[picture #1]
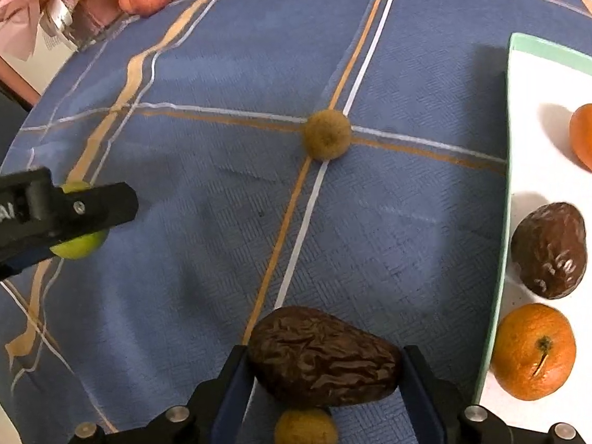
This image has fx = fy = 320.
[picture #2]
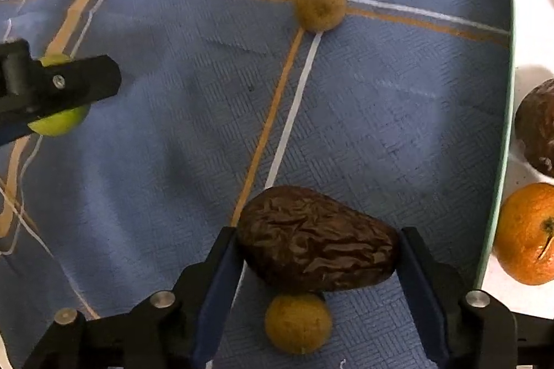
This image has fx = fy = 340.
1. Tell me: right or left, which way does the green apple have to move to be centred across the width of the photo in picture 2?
right
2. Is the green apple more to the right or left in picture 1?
left
